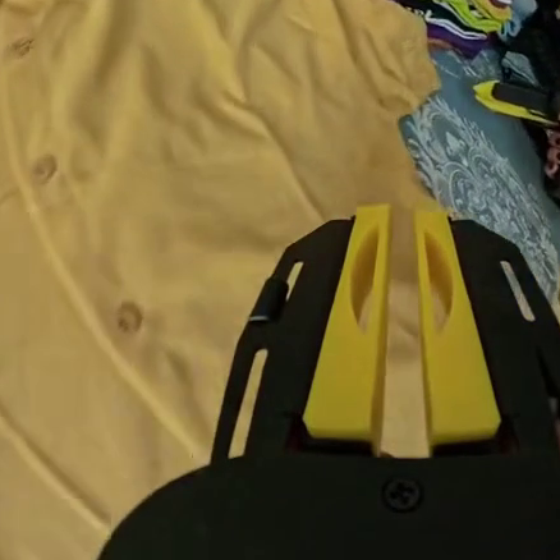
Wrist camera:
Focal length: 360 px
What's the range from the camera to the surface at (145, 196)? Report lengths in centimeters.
~30.9 cm.

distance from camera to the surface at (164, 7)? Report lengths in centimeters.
~35.2 cm.

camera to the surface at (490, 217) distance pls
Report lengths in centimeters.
~58.1 cm.

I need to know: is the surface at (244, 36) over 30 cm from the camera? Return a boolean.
True

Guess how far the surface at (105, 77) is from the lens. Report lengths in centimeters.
~30.9 cm.

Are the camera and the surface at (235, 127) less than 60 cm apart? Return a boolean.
True

